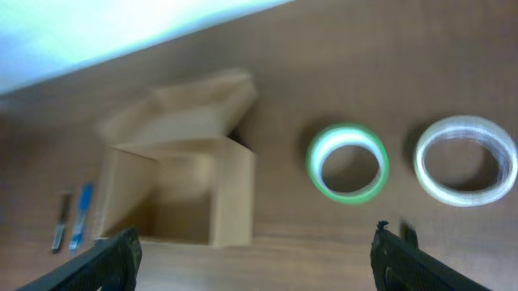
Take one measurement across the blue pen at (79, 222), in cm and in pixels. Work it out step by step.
Physical size: about 13.8 cm
Edge pixels: (73, 253), (89, 182)
Apparent size = sqrt((89 - 73)^2 + (253 - 182)^2) = 73 px
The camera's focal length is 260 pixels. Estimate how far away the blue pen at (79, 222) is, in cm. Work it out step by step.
Depth = focal length * physical size / apparent size = 260 * 13.8 / 73 = 49.2 cm
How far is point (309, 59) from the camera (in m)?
0.413
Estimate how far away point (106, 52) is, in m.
0.612
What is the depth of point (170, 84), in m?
0.519
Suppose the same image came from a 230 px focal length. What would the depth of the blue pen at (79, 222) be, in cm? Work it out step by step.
Depth = focal length * physical size / apparent size = 230 * 13.8 / 73 = 43.5 cm
